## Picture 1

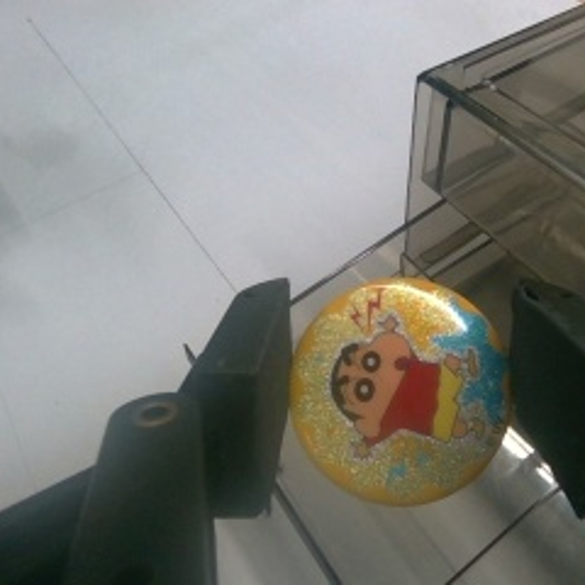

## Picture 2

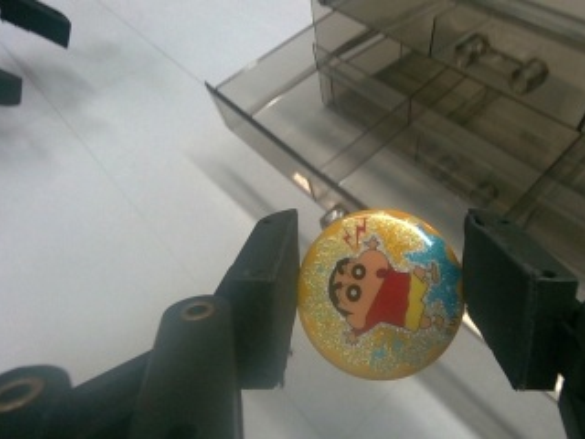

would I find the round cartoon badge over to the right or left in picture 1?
Right.

